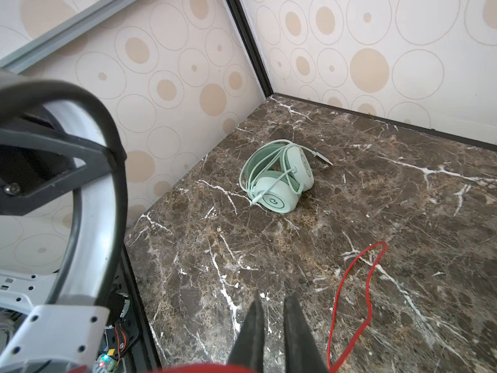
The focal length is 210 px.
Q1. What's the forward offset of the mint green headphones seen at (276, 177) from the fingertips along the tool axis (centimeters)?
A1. Around 33.1 centimeters forward.

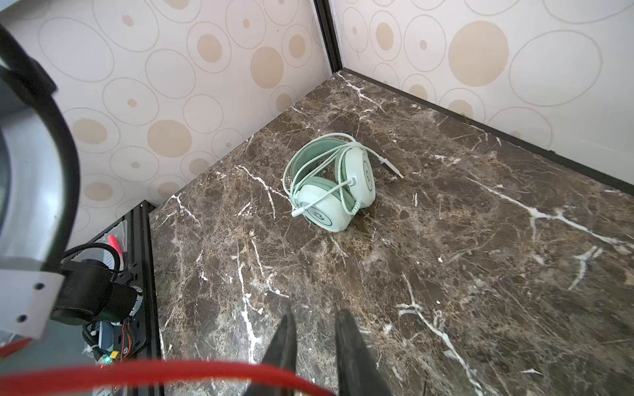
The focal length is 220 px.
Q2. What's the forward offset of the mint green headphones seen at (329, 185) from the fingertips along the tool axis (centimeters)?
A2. Around 25.2 centimeters forward.

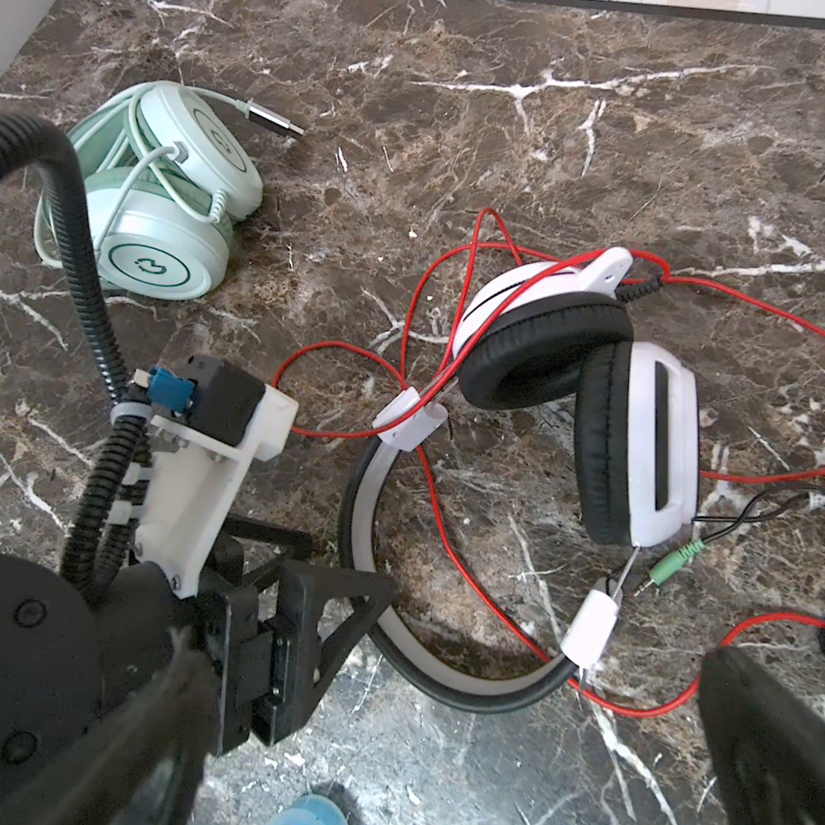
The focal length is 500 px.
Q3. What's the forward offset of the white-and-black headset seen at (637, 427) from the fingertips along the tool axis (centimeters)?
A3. Around 12.7 centimeters forward.

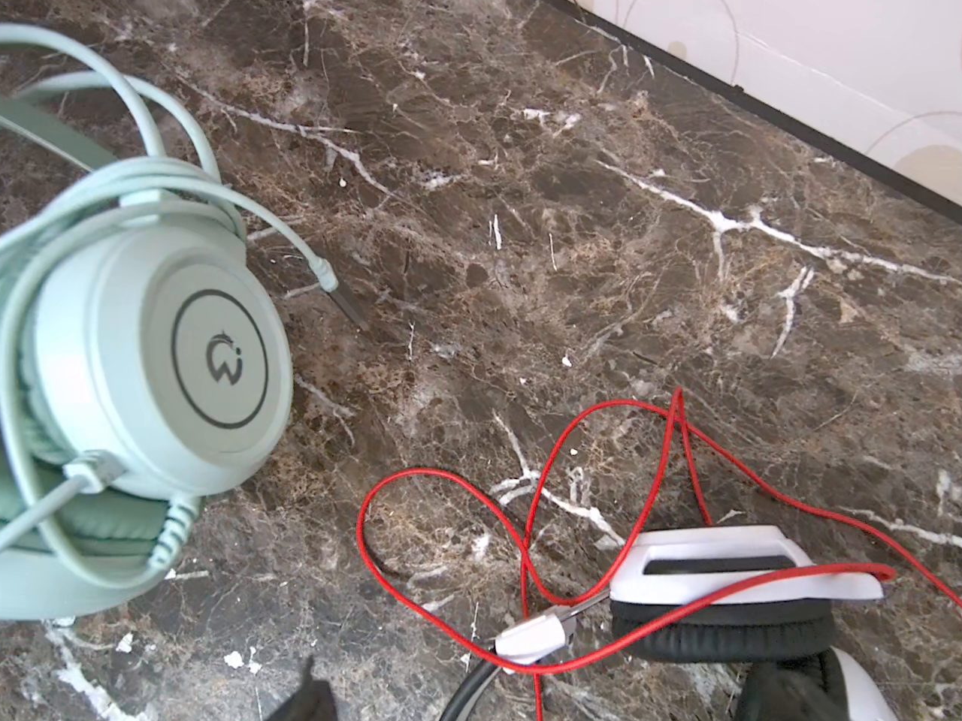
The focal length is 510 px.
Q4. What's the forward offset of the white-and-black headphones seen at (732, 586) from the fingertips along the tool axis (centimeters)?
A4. Around 8.7 centimeters forward.

